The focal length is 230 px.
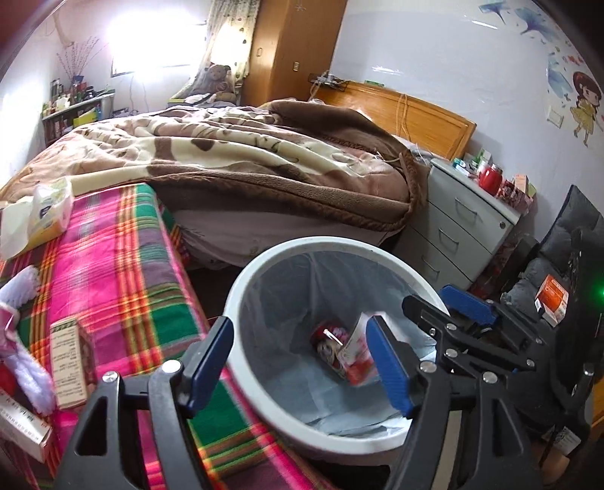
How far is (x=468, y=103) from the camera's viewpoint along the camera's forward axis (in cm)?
78.7

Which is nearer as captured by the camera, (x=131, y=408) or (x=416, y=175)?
(x=131, y=408)

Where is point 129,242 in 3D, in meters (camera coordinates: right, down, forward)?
(-0.195, -0.019, 0.215)

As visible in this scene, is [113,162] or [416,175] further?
[416,175]

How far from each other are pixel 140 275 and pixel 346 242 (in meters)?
0.239

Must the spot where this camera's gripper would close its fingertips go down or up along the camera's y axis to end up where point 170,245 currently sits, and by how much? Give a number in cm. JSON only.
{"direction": "up", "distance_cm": 5.2}

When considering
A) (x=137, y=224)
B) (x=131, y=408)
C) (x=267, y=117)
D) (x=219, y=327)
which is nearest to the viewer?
(x=131, y=408)

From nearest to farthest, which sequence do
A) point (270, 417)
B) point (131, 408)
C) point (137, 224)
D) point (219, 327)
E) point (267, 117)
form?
point (131, 408), point (219, 327), point (270, 417), point (137, 224), point (267, 117)

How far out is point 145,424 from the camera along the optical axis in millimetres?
101

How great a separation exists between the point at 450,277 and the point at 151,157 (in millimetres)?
1124

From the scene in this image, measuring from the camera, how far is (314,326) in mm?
340

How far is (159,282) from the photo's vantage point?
0.191 meters

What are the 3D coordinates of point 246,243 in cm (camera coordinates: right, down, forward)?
(-11.5, -3.5, 50.0)

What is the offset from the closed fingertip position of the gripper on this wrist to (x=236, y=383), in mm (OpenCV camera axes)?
(-44, 53, 14)

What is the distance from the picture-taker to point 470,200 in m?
0.628

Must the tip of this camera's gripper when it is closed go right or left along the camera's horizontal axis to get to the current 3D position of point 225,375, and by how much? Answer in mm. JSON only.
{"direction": "left", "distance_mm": 53}

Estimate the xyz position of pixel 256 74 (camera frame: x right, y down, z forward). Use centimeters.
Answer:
(-39.8, -175.1, 165.1)

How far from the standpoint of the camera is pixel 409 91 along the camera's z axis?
3.522 feet

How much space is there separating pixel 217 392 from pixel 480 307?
0.212m

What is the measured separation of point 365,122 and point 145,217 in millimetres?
988

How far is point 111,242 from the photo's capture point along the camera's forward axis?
20.7 cm

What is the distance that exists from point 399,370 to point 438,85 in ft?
5.143

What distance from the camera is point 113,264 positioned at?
0.617ft

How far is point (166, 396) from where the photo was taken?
2.22 inches

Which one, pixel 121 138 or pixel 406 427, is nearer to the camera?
pixel 406 427

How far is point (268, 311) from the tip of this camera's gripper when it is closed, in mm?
161

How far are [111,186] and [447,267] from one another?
43.17 inches
